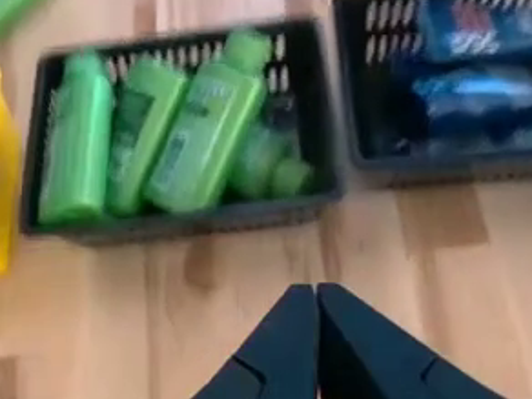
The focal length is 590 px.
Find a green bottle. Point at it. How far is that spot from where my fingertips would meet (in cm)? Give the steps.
Where the fingertips would meet: at (324, 303), depth ~ 10.9 cm
Green bottle: at (228, 92), depth ~ 29.2 cm
Forward = object depth - fingertip depth = 29.2 - 10.9 = 18.3 cm
Right of the fingertips ~ -2.9 cm
Down from the fingertips ~ -7.3 cm
Straight-line distance = sqrt(forward**2 + right**2 + down**2) = sqrt(18.3**2 + (-2.9)**2 + (-7.3)**2) = 19.9 cm
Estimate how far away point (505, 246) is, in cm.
30.0
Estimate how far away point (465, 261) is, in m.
0.300
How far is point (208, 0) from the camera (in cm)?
40.0
